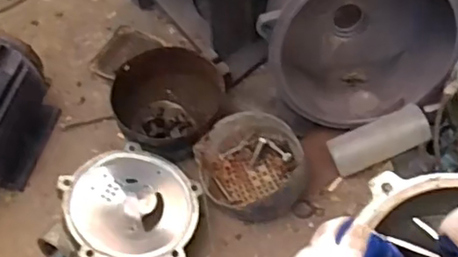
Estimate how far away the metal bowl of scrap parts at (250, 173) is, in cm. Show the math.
Endpoints: (194, 158), (306, 158)
Physical span: about 18.2 cm
Span in the image = 306 - 194 = 112 px
Focal length: about 580 px
Distance from the camera = focal length * physical span / span in the image = 580 * 18.2 / 112 = 94.2 cm
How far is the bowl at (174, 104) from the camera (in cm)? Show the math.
Endpoints: (110, 103), (225, 103)
Physical span: about 20.1 cm
Span in the image = 225 - 110 = 115 px
Distance from the camera = focal length * physical span / span in the image = 580 * 20.1 / 115 = 101.4 cm
